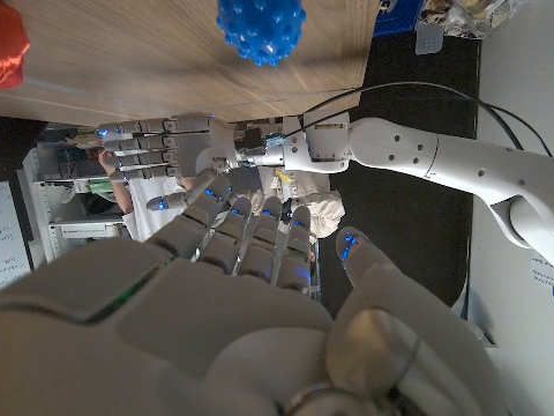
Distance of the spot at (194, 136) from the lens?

42.0 cm

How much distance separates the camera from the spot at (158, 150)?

43.6 cm

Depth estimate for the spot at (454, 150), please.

35.9 cm

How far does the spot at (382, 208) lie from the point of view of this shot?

174.3 cm

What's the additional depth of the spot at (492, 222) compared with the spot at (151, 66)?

104.4 cm

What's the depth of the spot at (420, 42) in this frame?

148.6 cm

